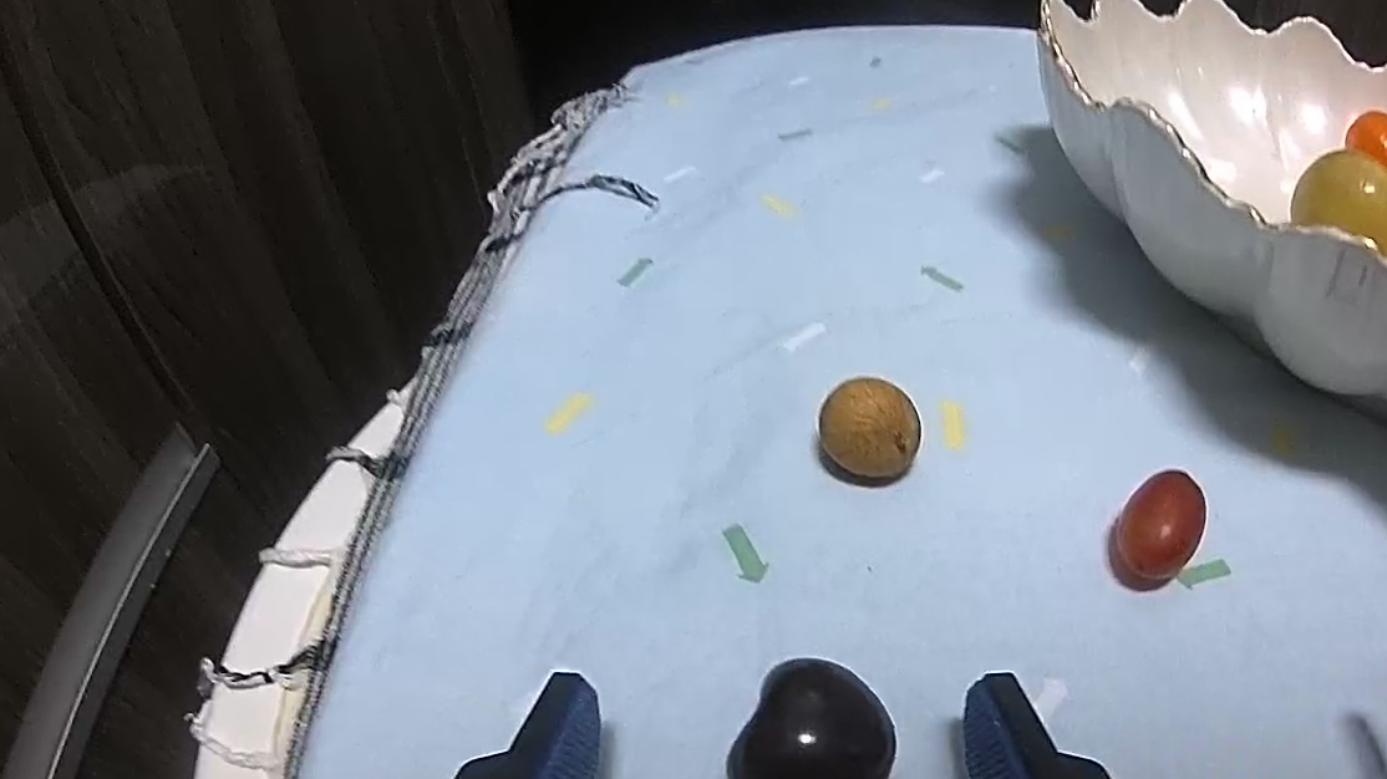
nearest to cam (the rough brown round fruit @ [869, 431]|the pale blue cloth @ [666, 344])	rough brown round fruit
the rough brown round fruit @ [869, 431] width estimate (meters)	0.023
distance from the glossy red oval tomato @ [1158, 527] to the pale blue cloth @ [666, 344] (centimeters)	13.4
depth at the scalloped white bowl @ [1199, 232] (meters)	0.162
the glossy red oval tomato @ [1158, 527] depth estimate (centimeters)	14.7
